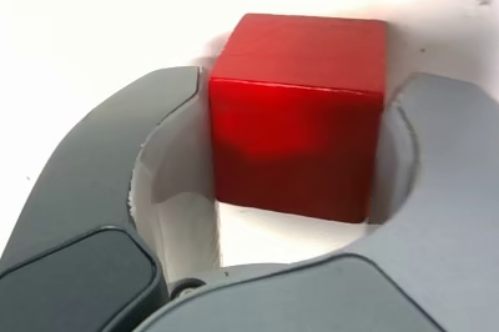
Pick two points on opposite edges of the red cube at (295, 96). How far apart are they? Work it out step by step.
True size: about 5.4 cm
Edge pixels: (279, 211), (307, 16)
Apparent size = sqrt((307 - 279)^2 + (211 - 16)^2) = 197 px
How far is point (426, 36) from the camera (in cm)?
13.4
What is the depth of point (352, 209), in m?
0.115
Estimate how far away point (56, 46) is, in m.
0.171
